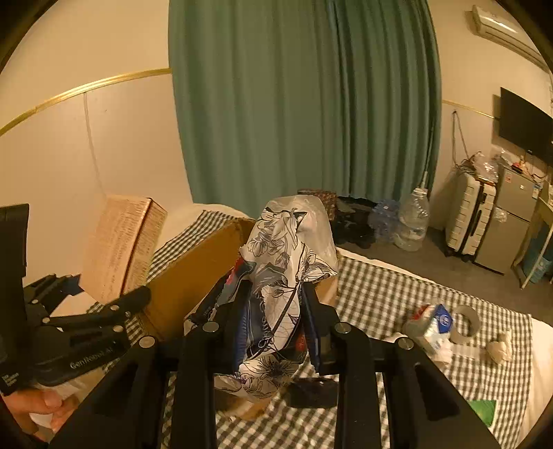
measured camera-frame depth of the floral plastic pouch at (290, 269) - 106 mm
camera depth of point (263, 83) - 910 mm
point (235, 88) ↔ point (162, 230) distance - 704 mm
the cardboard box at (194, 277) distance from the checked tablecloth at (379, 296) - 352 mm
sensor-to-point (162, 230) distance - 626 mm
